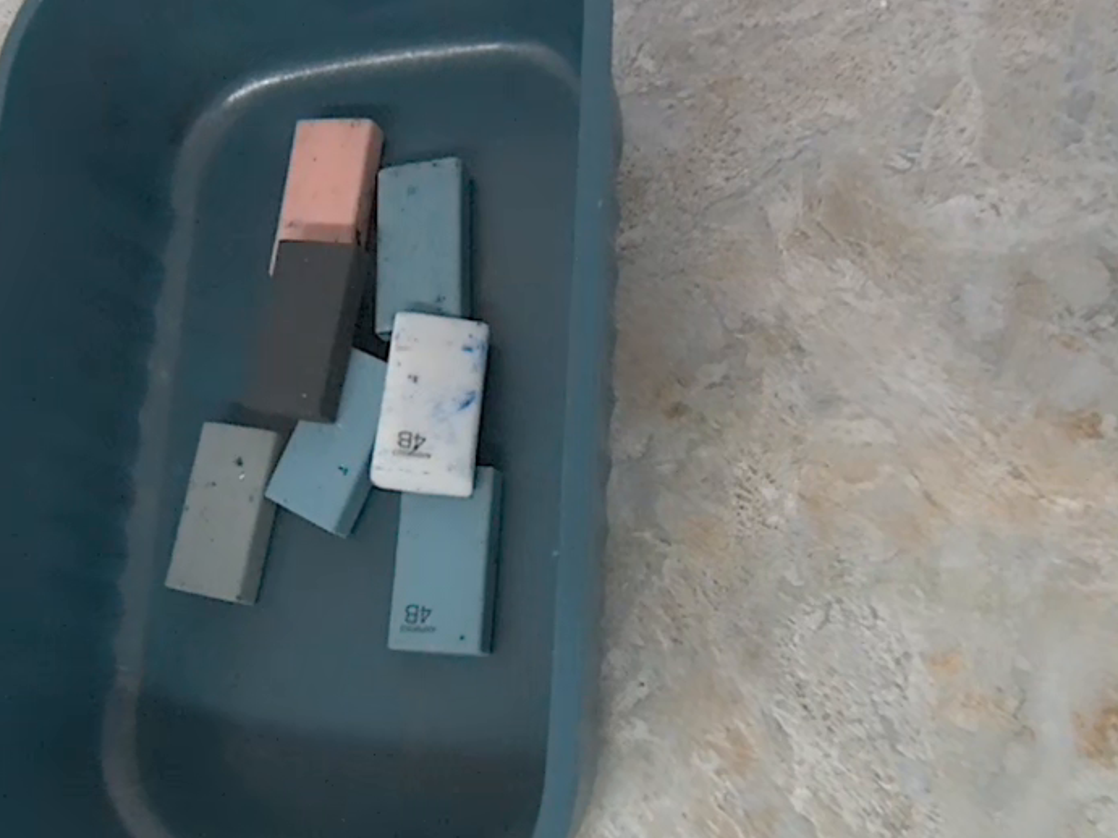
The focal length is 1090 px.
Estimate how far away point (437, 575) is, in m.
0.27
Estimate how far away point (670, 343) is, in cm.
28.2
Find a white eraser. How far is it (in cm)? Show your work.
Position in the image: (439, 350)
Edges: (420, 492), (439, 316)
Size in the image = √((439 − 420)² + (492 − 316)²) = 177 px
Real size ≈ 4.5 cm
Distance = focal length × real size ÷ size in the image = 1090 × 4.5 ÷ 177 = 27.7 cm
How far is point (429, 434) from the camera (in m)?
0.27
